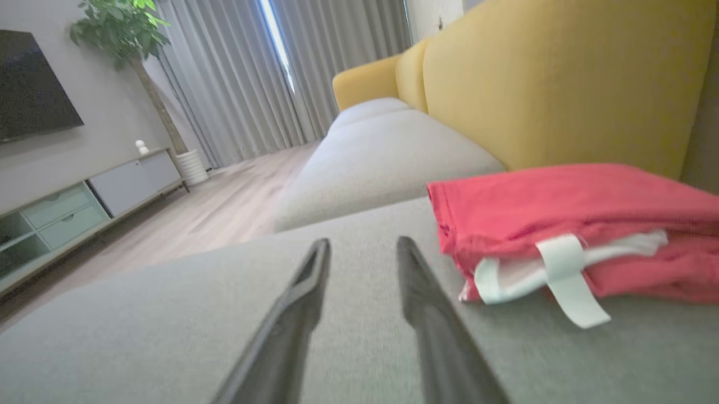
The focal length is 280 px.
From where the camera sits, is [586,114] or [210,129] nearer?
[586,114]

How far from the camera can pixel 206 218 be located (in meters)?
1.911

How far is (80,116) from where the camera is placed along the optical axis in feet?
7.285

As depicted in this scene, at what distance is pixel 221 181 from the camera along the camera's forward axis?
293.6 centimetres

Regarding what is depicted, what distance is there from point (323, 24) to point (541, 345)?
377.5 cm

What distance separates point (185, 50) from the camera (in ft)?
10.523

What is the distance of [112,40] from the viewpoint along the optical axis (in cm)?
236.7

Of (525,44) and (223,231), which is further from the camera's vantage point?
(223,231)

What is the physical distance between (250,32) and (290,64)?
0.548m

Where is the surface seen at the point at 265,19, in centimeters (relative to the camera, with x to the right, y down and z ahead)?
(-107.6, -232.8, 307.5)

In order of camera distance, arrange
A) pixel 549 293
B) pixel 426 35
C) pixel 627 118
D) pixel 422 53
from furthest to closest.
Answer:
pixel 426 35 > pixel 422 53 > pixel 627 118 > pixel 549 293

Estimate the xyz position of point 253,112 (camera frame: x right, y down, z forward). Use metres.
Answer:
(-1.374, -1.434, 3.524)

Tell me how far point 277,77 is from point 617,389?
387.8 cm

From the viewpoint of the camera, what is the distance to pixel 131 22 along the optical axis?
2420 millimetres

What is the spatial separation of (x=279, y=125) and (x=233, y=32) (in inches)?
44.36

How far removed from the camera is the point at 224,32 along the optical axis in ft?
10.268

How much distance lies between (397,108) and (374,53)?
204.9cm

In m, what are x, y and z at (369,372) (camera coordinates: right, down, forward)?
(0.006, 0.103, 0.191)

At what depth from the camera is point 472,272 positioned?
20.4cm

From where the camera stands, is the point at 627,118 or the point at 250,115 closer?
the point at 627,118

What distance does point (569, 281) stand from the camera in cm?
18.0

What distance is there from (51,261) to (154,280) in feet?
6.348

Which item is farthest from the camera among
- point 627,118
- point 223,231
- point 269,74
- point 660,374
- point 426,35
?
point 269,74
